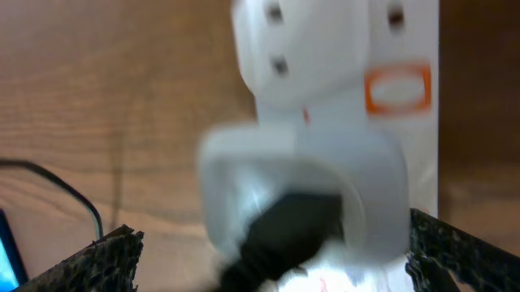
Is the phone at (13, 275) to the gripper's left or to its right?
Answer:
Left for the phone at (13, 275).
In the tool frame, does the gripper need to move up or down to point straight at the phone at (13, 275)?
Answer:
Go down.
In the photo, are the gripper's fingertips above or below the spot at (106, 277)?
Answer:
The gripper's fingertips appear above the spot at (106, 277) in the photo.
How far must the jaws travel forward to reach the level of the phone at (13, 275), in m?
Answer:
0.133 metres along the approach axis.
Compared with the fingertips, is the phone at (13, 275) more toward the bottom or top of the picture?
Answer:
The phone at (13, 275) is closer to the bottom edge than the fingertips.
